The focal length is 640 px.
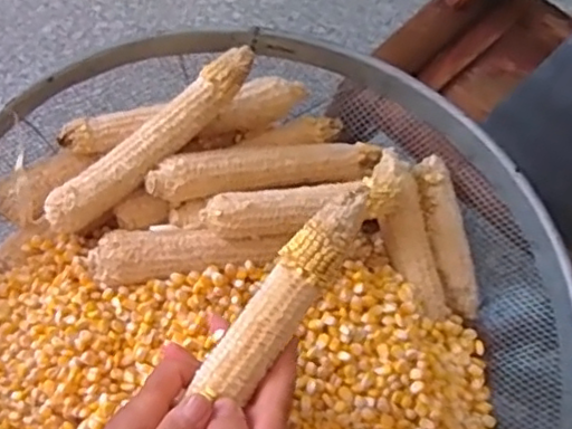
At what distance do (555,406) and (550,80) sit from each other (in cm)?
35.5

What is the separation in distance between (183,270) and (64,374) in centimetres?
12.4

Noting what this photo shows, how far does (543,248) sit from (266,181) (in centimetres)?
21.6

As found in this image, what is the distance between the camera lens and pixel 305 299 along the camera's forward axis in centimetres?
41.2

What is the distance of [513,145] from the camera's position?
2.463 feet

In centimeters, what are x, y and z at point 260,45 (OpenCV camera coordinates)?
(-2.6, -14.4, 58.2)

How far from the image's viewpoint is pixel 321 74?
1111 mm

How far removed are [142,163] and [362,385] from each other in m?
0.24

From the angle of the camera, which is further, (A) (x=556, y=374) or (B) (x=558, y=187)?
(B) (x=558, y=187)

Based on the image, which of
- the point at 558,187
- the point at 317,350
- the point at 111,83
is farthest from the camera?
the point at 111,83

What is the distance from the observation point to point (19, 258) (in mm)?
511

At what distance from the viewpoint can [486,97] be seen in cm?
78.8

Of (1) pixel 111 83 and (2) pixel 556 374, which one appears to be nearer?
(2) pixel 556 374

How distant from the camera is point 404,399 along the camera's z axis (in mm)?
507

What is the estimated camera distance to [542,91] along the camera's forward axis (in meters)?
0.74

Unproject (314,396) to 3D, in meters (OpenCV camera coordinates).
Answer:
(0.020, 0.138, 0.493)

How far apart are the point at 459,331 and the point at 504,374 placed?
4.6 centimetres

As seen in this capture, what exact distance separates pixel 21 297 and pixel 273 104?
0.27 meters

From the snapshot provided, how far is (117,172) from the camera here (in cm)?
50.6

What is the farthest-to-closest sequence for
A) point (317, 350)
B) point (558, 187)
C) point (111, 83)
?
point (111, 83) > point (558, 187) > point (317, 350)

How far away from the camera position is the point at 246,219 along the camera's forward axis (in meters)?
0.50

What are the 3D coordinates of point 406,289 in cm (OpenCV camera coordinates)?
(9.2, 6.2, 54.8)

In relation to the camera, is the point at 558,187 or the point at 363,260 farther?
the point at 558,187
